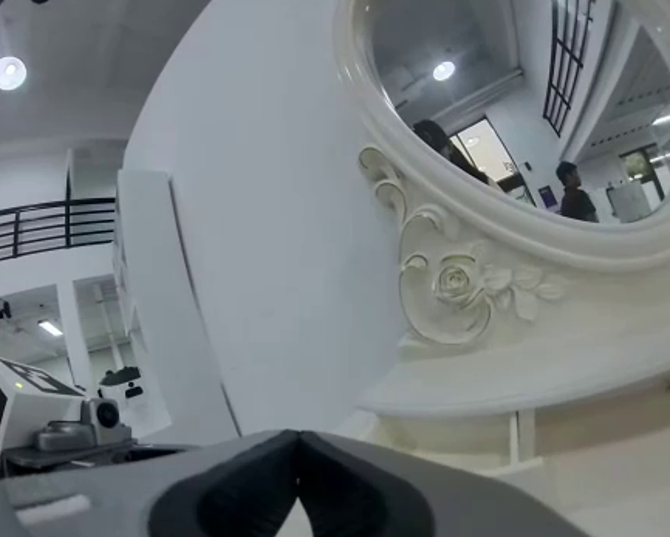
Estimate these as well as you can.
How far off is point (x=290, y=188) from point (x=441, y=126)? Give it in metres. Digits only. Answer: 0.325
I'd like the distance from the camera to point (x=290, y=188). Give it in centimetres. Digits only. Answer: 52.2
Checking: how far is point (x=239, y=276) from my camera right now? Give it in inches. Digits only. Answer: 26.4
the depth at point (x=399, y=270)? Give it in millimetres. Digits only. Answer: 335
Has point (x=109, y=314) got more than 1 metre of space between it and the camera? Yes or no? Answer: yes
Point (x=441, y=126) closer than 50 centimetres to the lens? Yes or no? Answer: yes
